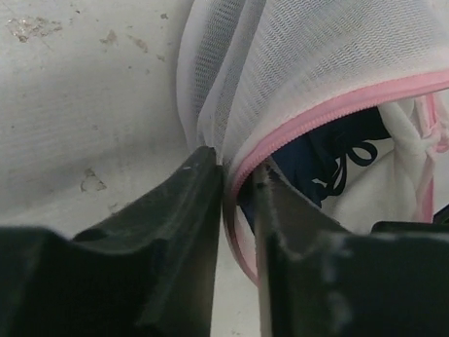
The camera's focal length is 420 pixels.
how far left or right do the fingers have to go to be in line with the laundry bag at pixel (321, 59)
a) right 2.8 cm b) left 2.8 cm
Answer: a
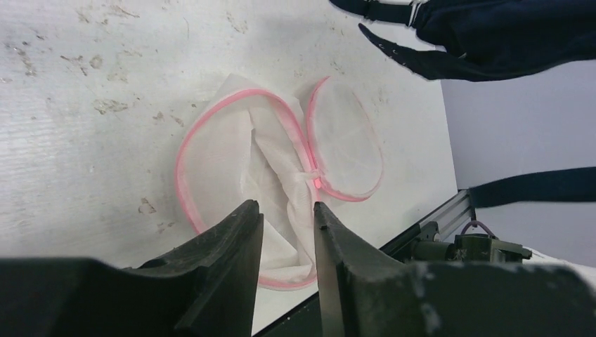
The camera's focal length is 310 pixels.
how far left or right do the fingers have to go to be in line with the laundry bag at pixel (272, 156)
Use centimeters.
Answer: Left 2.0 cm
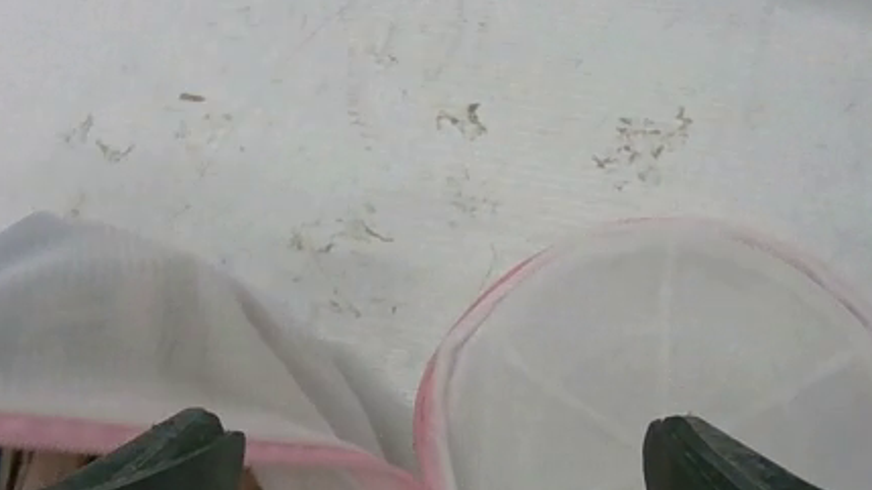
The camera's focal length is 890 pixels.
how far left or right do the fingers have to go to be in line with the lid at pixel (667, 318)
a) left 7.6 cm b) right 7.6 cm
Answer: b
